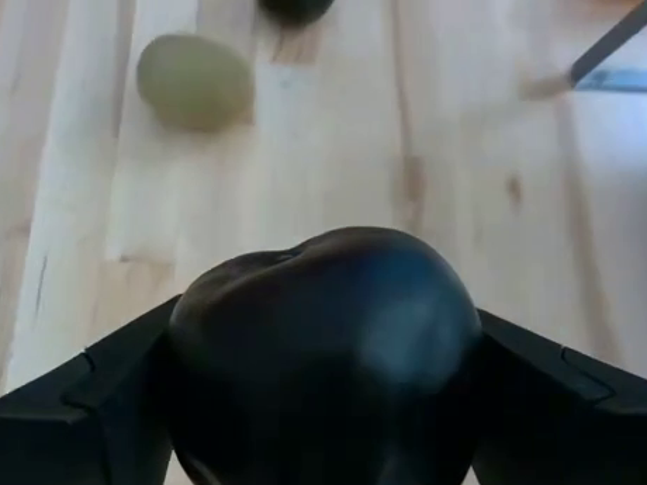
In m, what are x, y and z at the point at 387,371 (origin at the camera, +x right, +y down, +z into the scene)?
(0.009, 0.018, 0.064)

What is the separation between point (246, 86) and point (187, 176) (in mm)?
66

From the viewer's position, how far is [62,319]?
251 mm

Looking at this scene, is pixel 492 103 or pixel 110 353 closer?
pixel 110 353

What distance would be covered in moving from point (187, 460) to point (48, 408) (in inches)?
1.05

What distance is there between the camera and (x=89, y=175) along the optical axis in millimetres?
274

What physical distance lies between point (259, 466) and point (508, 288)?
10.18 inches

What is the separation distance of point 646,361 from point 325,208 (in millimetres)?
212

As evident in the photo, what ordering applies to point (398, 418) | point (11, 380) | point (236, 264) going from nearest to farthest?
1. point (398, 418)
2. point (236, 264)
3. point (11, 380)

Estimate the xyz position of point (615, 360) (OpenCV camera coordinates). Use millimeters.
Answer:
(172, 70, 290)

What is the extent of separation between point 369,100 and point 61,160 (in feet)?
0.67

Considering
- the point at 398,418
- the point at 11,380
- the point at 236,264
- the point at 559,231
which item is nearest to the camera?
the point at 398,418

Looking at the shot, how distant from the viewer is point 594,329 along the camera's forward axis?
0.962 feet

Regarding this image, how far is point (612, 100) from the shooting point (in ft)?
1.11

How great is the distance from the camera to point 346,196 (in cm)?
29.3

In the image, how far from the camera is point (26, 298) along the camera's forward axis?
0.25 m

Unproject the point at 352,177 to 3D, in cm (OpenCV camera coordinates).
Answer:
(1.8, -4.1, 29.7)

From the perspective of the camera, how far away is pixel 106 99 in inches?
11.35

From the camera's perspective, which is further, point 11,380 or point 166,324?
point 11,380

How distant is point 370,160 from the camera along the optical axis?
0.30 metres

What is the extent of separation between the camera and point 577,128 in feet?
1.08

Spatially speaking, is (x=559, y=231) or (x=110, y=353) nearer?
(x=110, y=353)

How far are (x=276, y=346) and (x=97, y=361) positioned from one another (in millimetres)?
29
